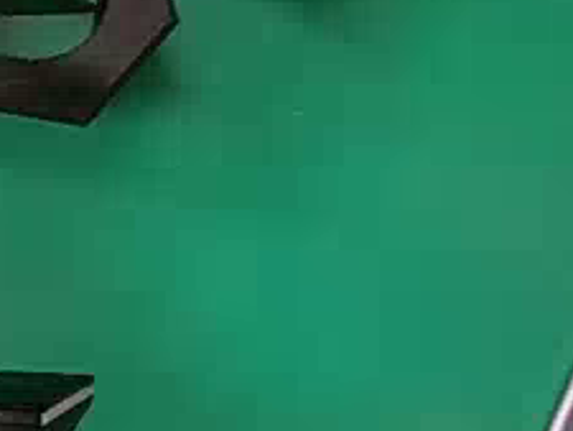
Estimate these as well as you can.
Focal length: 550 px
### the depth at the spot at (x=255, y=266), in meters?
0.299 meters, roughly.

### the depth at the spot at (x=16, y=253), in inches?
The spot at (x=16, y=253) sits about 10.2 inches away.

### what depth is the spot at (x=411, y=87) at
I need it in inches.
Looks like 12.4 inches.

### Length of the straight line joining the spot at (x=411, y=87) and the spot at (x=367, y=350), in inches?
Around 6.2 inches.

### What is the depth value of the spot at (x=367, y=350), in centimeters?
Somewhere near 33.0 centimeters.

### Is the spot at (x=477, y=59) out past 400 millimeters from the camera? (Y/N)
N

